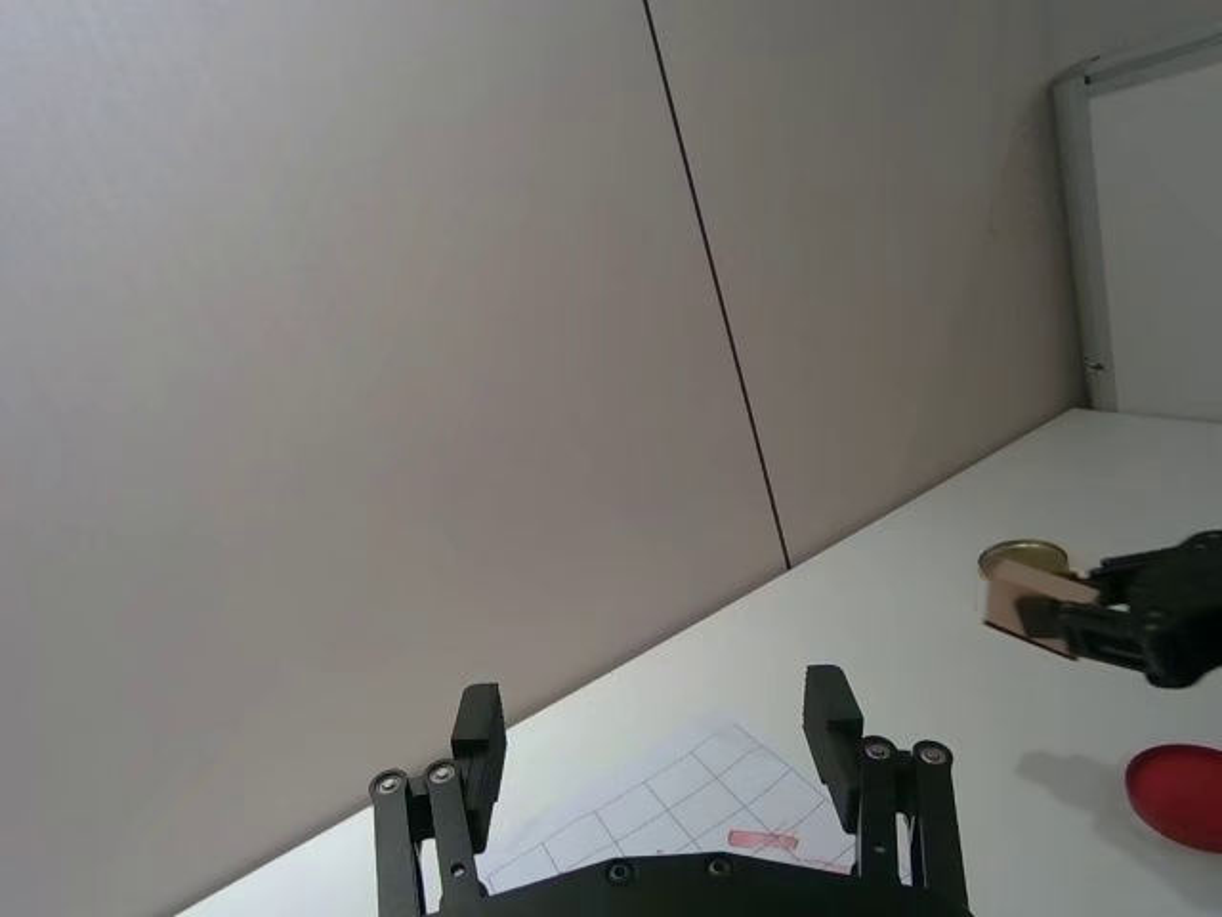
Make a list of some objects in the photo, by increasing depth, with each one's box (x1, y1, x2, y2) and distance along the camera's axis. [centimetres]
1. red bowl: [1125, 745, 1222, 852], 35.9 cm
2. white grid paper: [477, 720, 853, 894], 45.4 cm
3. gold tin can: [978, 539, 1069, 579], 57.4 cm
4. whiteboard: [1058, 31, 1222, 420], 68.1 cm

